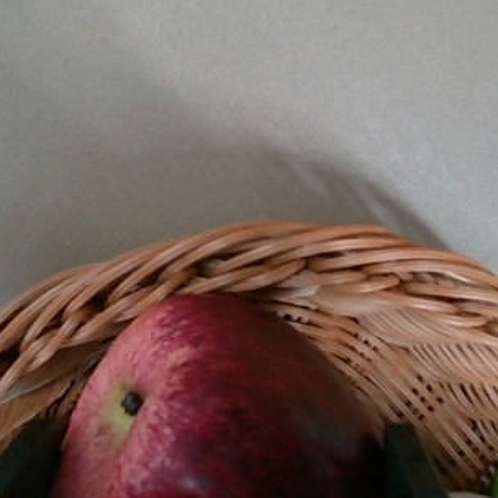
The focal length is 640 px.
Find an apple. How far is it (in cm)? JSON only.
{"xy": [208, 467], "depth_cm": 12.0}
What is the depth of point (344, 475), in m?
0.13
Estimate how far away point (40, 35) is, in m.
0.20
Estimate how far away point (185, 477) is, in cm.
11.9
